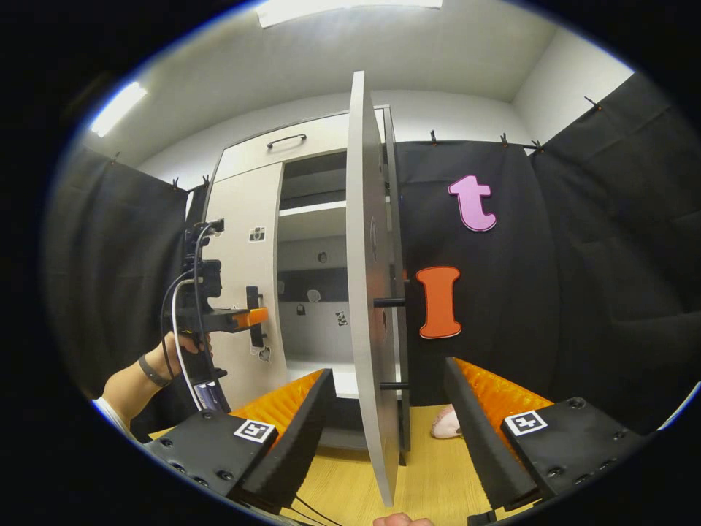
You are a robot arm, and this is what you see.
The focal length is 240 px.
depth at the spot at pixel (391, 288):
41.3 centimeters
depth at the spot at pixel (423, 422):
62.0 centimeters
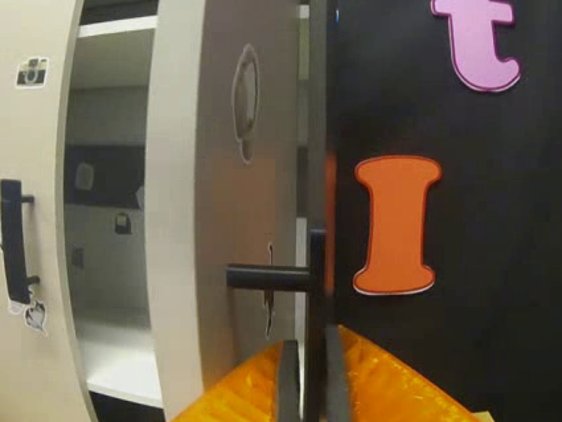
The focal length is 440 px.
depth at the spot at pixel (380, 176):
80.7 centimeters
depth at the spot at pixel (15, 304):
43.1 centimeters
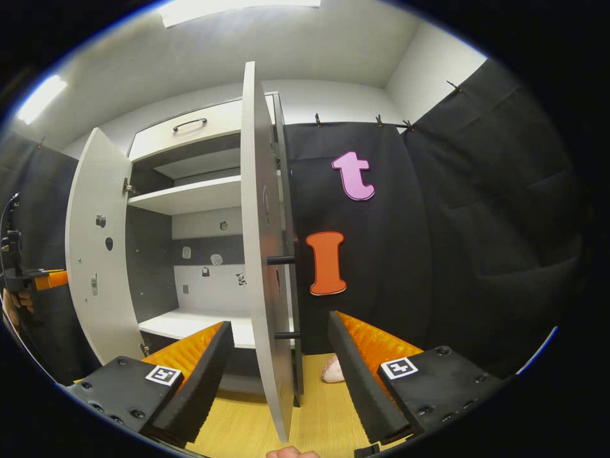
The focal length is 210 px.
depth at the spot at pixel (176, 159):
54.2 centimeters
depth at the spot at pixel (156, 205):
54.9 centimeters
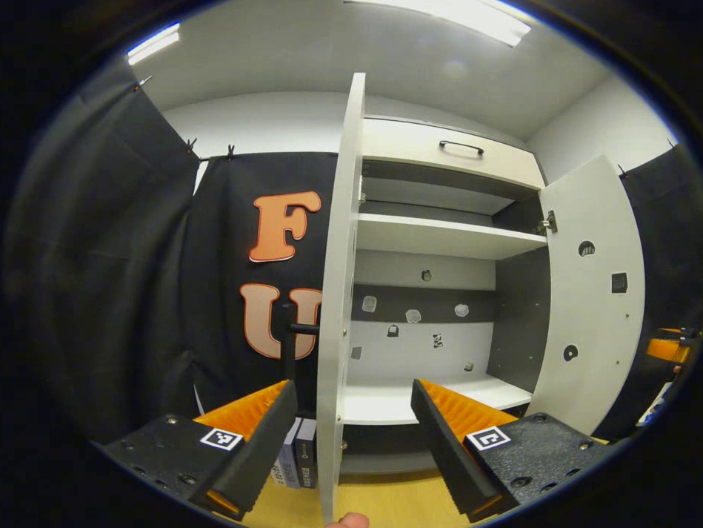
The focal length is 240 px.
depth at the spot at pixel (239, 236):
85.6 centimeters
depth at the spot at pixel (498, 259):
71.8 centimeters
